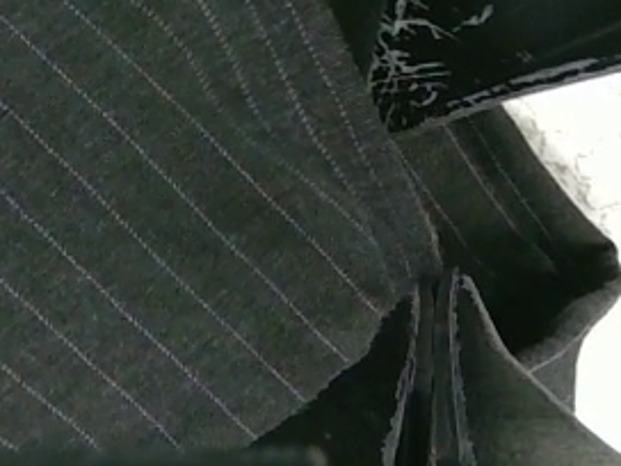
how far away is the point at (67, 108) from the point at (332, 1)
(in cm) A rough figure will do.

The actual distance between the point at (332, 1) and the point at (67, 108) is close to 6 centimeters.

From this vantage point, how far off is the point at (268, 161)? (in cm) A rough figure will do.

The distance between the camera and the point at (268, 161) comes out to 19 centimeters.

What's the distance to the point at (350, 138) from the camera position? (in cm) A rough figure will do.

The point at (350, 138) appears at a camera distance of 19 centimeters.

